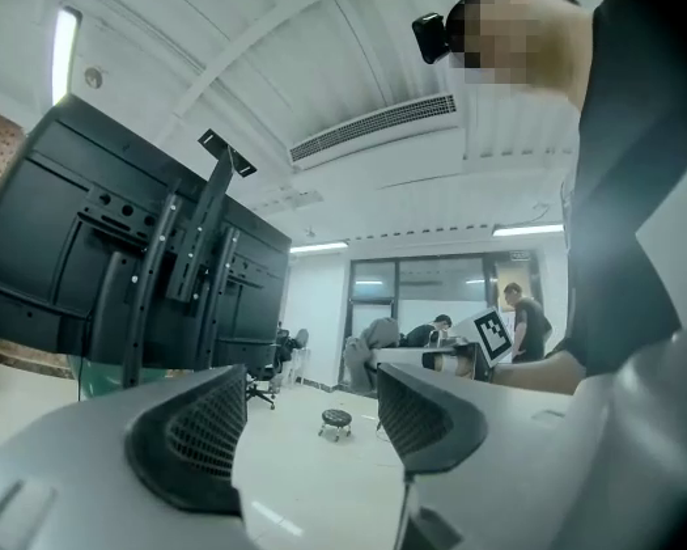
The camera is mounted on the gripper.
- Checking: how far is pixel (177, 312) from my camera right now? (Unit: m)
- 0.49 metres.
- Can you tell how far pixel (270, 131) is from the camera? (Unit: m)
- 1.63 metres.
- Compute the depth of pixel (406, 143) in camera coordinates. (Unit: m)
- 1.40 metres.
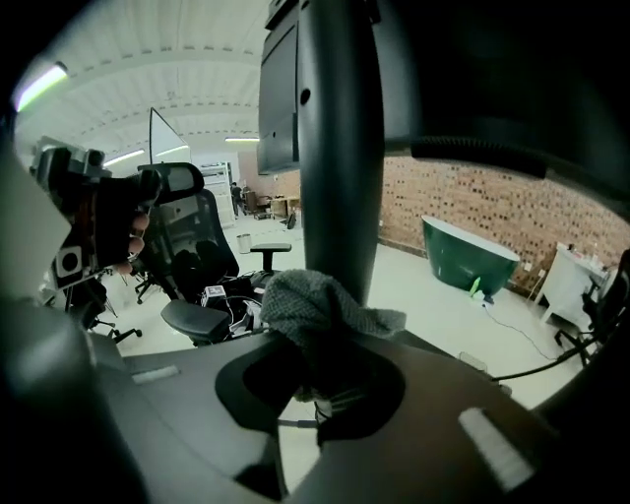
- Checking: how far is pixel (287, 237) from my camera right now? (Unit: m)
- 3.17 metres.
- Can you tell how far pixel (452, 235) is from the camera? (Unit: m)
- 1.22 metres.
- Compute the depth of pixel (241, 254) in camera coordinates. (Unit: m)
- 2.40 metres.
